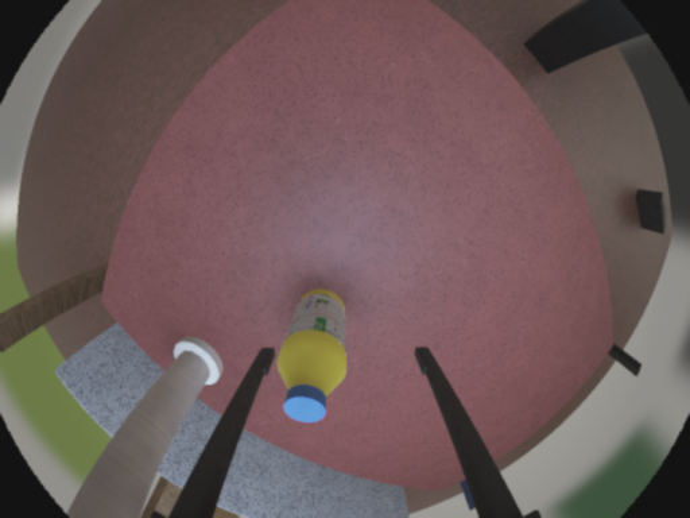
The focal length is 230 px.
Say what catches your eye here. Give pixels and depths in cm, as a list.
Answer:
- bottle (313,355): 17.1 cm

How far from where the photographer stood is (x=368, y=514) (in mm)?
440

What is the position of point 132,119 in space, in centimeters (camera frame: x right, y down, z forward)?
(-142.5, -93.6, 90.7)

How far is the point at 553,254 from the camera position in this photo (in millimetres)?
280

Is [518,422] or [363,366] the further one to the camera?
[518,422]

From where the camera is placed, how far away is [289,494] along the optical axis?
1.296ft

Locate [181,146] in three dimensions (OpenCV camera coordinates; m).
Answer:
(-0.221, -0.152, 0.237)

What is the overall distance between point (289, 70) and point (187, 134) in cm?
15.6

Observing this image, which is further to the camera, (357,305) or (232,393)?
(232,393)

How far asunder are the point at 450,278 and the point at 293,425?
381 millimetres

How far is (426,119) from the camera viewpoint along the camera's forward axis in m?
0.236

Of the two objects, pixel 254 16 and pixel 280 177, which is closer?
pixel 280 177

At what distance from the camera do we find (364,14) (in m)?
0.193

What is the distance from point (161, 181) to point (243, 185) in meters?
0.139

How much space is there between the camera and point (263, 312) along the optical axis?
29.6 centimetres

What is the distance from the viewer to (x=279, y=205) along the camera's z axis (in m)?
0.262

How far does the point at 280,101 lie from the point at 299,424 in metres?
0.512

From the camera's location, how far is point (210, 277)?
0.283m
